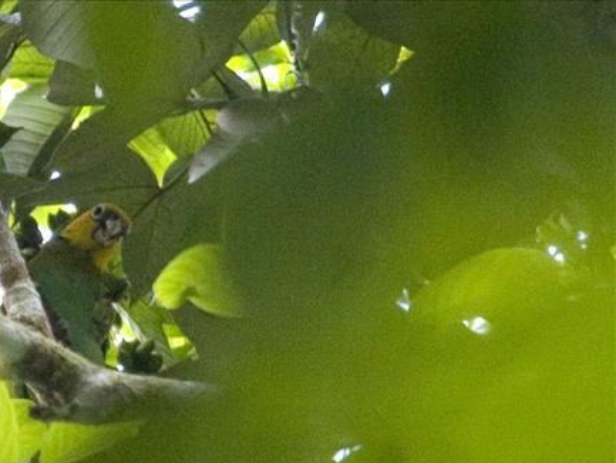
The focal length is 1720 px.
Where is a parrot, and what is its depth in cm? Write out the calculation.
Pixel: (83, 278)
Edge pixels: (74, 349), (94, 205)
Apparent size = sqrt((94 - 74)^2 + (349 - 205)^2) = 145 px
True size: about 14.0 cm
Depth = focal length * true size / apparent size = 1720 * 14.0 / 145 = 166.1 cm
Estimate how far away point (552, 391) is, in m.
0.738
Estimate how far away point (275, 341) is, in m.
0.766
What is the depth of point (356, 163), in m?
0.781
